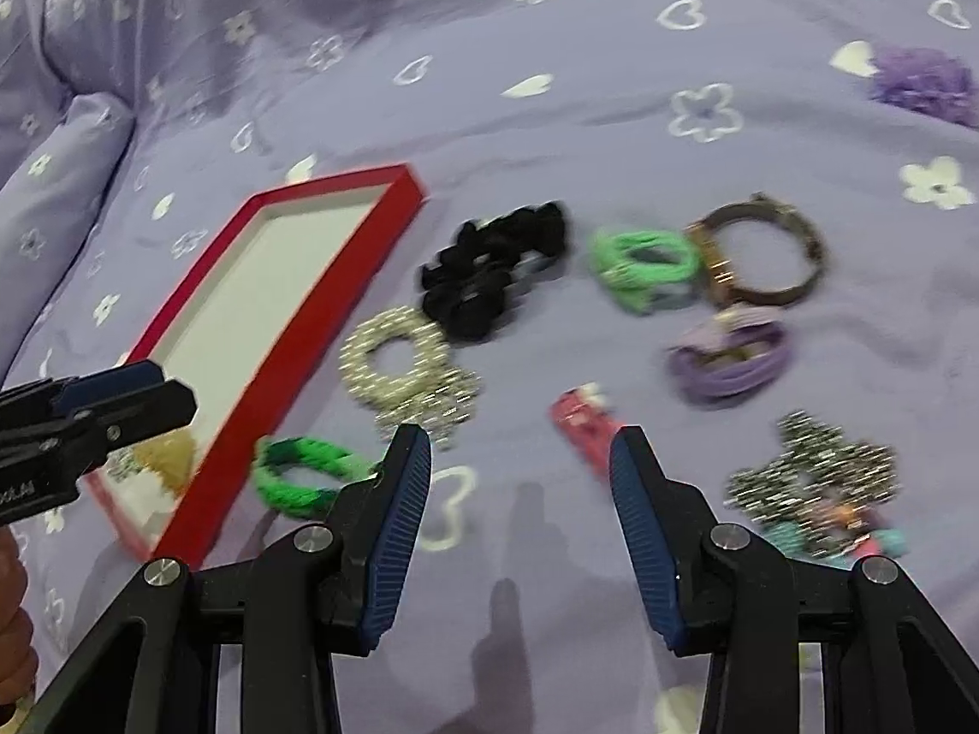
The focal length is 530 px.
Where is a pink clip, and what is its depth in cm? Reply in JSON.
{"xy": [582, 416], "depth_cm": 20.2}
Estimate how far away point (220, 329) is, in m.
0.36
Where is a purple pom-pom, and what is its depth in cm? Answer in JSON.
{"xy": [920, 79], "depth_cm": 21.8}
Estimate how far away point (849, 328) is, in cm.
18.4
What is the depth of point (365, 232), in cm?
30.6
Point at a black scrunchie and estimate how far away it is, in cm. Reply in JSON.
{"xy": [468, 284], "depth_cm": 25.8}
